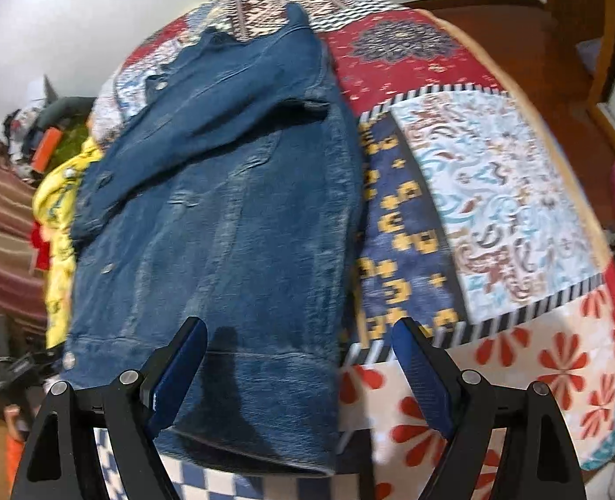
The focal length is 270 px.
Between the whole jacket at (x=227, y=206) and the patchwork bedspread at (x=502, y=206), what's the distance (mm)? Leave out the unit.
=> 168
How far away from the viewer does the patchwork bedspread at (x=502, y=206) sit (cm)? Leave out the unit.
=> 11.5
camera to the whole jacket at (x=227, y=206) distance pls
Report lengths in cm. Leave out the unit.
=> 17.4
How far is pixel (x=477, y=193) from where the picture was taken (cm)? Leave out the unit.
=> 12.2
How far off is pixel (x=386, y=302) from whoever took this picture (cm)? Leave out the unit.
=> 12.1
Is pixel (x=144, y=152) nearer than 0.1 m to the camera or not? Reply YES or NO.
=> NO
